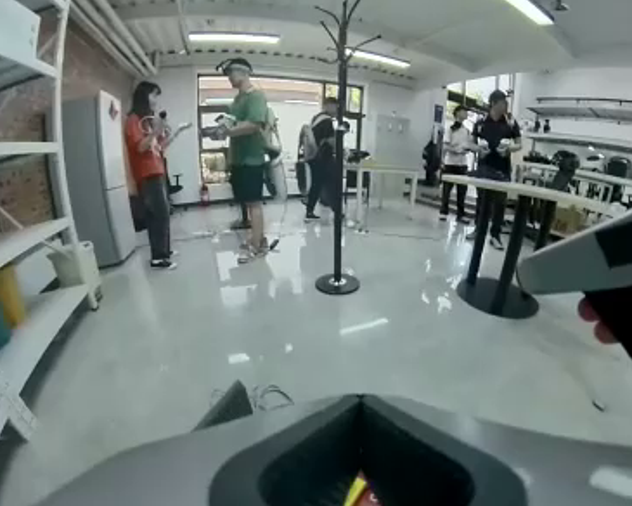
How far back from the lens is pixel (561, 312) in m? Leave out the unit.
1.09
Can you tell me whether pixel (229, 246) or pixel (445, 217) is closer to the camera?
pixel (229, 246)
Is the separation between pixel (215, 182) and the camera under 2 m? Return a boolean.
False
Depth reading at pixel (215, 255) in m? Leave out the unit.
2.21
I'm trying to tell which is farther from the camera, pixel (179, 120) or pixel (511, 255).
pixel (179, 120)
